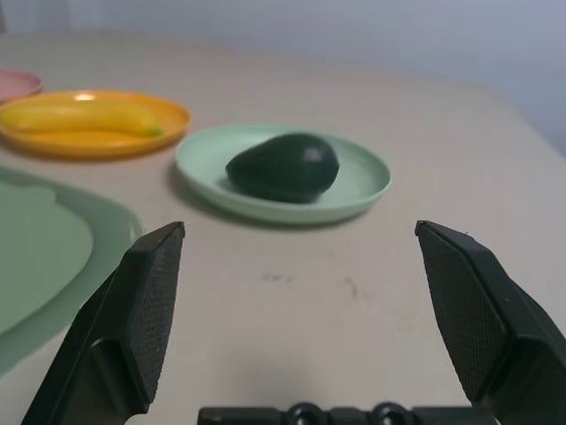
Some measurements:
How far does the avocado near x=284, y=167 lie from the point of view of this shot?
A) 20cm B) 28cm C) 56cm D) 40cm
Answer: B)
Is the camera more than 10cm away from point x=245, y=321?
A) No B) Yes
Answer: B)
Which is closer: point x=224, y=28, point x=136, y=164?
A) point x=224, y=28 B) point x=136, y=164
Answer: B)
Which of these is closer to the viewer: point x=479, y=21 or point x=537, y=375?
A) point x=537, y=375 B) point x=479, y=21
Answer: A)
